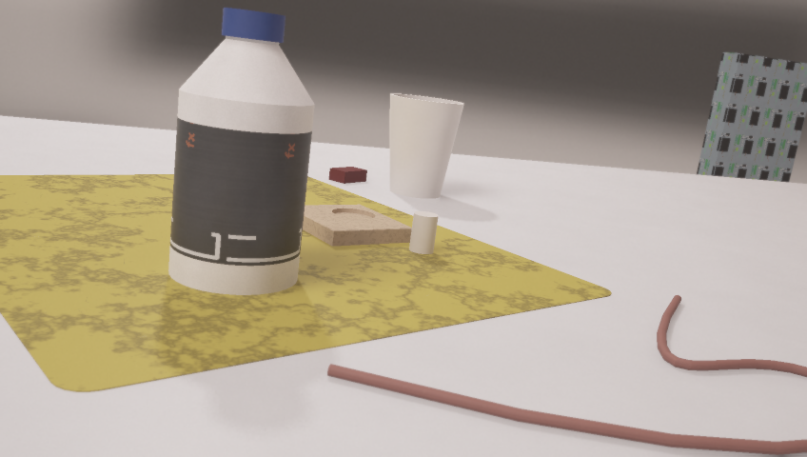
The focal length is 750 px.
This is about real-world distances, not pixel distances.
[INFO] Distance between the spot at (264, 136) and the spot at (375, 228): 15.9 centimeters
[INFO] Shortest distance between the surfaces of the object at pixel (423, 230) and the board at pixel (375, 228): 1.2 centimeters
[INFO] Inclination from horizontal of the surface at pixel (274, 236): 90 degrees
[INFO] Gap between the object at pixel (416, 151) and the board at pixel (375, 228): 11.7 centimeters
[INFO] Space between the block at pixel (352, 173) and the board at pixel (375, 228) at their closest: 13.9 centimeters
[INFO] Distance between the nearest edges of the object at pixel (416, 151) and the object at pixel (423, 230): 17.7 centimeters
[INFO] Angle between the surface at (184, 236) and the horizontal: 90 degrees
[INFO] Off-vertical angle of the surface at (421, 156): 7 degrees
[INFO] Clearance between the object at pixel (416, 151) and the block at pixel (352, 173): 3.0 centimeters
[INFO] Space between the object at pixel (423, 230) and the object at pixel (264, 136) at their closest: 9.8 centimeters
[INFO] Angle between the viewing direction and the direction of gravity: 77 degrees
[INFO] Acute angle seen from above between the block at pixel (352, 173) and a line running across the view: 54 degrees
